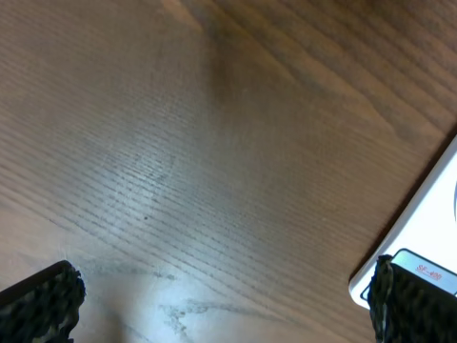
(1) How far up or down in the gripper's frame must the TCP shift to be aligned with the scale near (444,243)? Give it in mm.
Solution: down by 77
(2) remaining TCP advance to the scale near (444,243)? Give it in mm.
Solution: 112
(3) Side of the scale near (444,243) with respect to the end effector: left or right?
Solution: right
